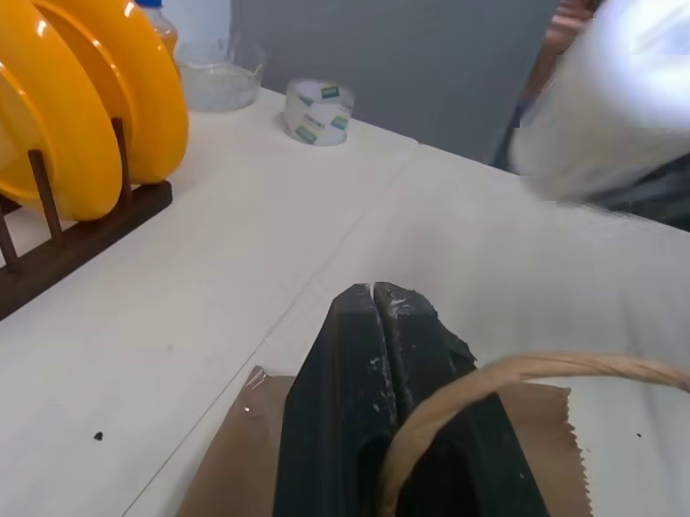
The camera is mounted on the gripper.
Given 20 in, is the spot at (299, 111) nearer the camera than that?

nope

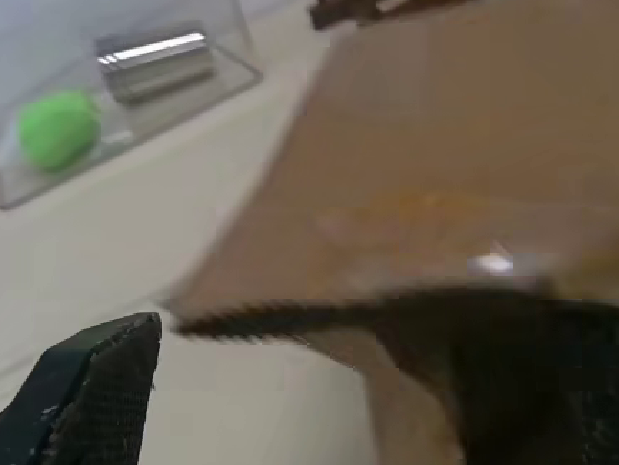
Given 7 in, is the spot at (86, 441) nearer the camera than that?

yep

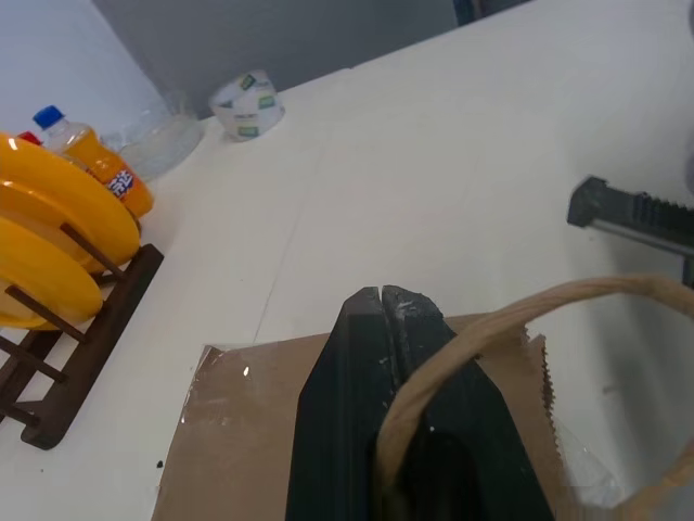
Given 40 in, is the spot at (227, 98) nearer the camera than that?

yep

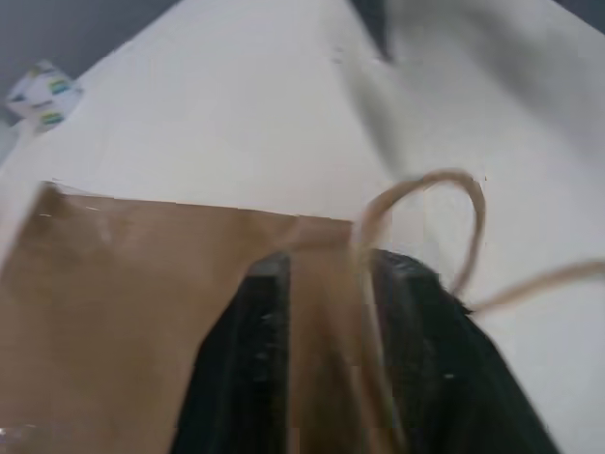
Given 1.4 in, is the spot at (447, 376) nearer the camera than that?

nope

